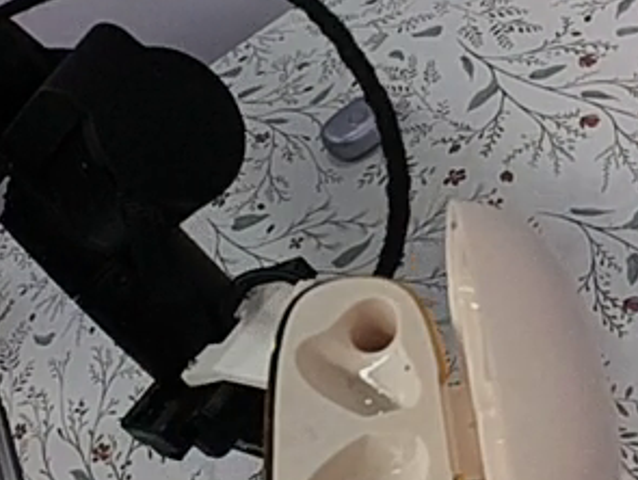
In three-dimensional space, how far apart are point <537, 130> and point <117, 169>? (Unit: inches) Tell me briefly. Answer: approx 14.6 inches
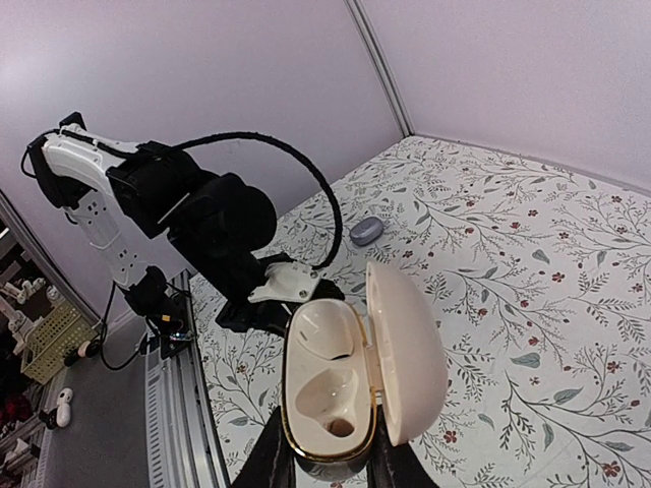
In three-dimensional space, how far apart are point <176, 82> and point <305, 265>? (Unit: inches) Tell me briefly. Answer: approx 24.0 inches
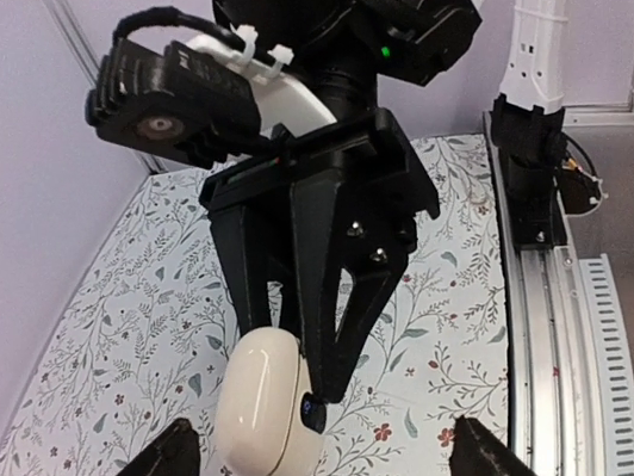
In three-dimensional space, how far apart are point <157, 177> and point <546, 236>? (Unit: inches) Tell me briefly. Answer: approx 30.1 inches
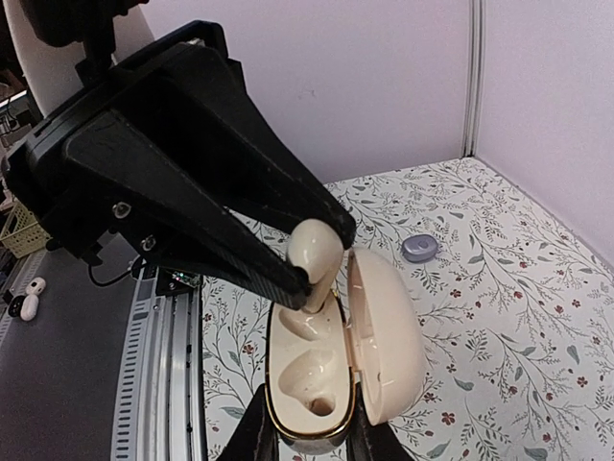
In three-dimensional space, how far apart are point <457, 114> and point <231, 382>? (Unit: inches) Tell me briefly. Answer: approx 32.4 inches
